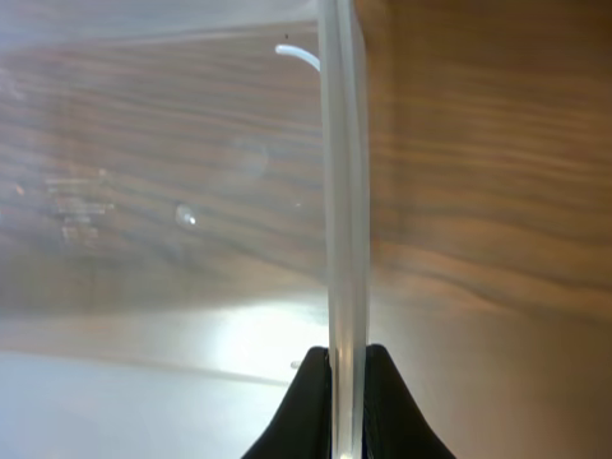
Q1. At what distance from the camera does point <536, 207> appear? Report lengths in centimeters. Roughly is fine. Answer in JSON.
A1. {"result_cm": 21}

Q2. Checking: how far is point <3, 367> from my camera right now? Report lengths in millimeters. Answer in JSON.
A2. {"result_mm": 277}

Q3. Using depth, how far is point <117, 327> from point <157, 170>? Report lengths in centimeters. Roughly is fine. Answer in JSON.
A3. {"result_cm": 10}

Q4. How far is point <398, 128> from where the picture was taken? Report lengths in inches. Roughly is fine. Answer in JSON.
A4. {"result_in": 8}

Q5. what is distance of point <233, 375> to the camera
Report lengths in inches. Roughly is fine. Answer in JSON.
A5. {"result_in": 10}

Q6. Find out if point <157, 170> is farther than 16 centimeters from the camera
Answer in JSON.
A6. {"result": true}

